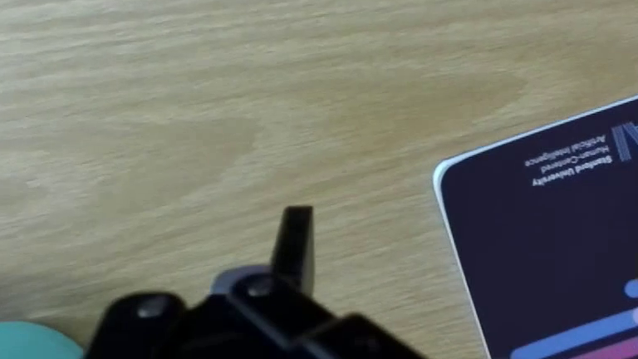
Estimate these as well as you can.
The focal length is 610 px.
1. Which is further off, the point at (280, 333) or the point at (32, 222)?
The point at (32, 222).
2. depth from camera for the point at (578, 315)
11.1 inches.
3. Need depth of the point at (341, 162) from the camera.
11.1 inches.
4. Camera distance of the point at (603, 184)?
10.7 inches.
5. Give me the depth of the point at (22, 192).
11.4 inches.
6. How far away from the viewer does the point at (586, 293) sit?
11.0 inches.
